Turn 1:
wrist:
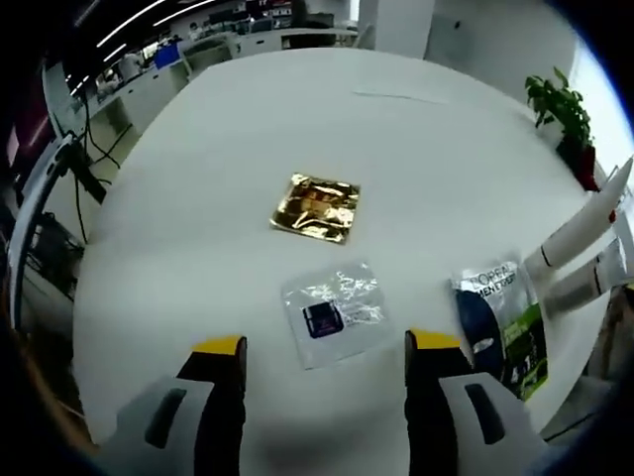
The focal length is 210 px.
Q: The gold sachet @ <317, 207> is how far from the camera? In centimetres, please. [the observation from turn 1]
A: 17.8 cm
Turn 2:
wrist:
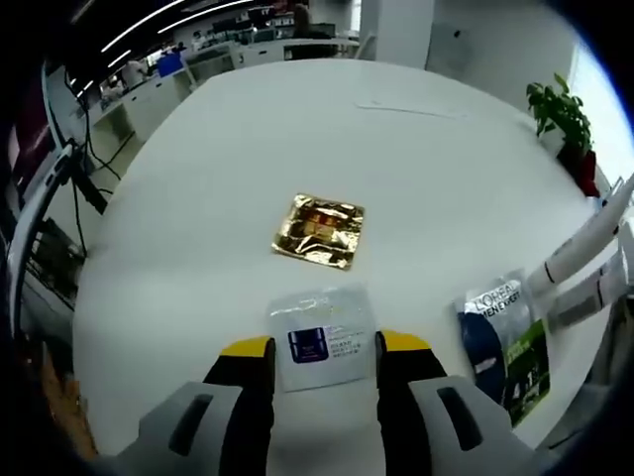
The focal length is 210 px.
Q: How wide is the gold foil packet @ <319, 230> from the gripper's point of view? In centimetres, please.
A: 6.5 cm
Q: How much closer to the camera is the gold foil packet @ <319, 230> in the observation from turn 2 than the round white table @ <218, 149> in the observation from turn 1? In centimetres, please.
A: 5.1 cm
